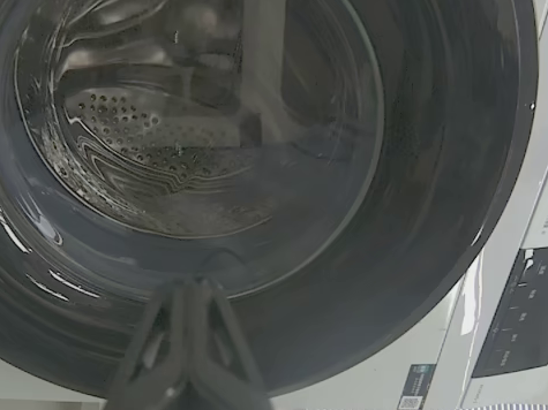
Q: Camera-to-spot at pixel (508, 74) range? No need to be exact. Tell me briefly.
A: Estimated at 16 in.
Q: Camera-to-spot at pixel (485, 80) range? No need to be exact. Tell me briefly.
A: Estimated at 16 in.
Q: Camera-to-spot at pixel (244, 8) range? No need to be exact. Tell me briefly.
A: Estimated at 17 in.
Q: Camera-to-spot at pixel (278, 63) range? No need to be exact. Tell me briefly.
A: Estimated at 17 in.
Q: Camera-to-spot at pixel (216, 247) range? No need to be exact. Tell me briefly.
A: Estimated at 20 in.
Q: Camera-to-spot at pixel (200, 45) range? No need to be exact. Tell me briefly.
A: Estimated at 17 in.
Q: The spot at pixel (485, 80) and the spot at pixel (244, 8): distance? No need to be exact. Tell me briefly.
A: Estimated: 7 in.
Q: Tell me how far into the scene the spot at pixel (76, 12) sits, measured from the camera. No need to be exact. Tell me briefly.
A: Around 17 in.
